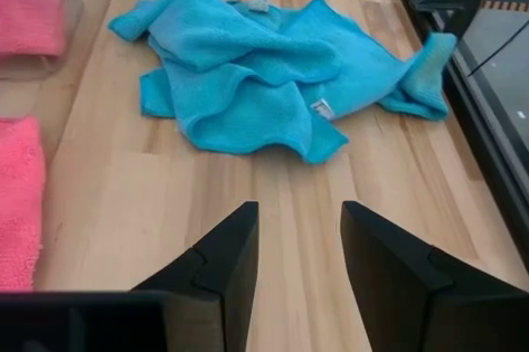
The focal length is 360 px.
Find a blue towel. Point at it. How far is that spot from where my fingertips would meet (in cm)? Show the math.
Where the fingertips would meet: at (307, 214), depth ≈ 10.9 cm
Blue towel: at (264, 67), depth ≈ 33.4 cm
Ahead = object depth - fingertip depth = 33.4 - 10.9 = 22.5 cm
Right of the fingertips ≈ -1.8 cm
Down from the fingertips ≈ -9.7 cm
Distance = sqrt(ahead^2 + right^2 + down^2) = sqrt(22.5^2 + (-1.8)^2 + (-9.7)^2) = 24.6 cm
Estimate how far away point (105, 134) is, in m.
0.314
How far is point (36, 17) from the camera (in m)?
0.323
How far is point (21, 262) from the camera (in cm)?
22.4
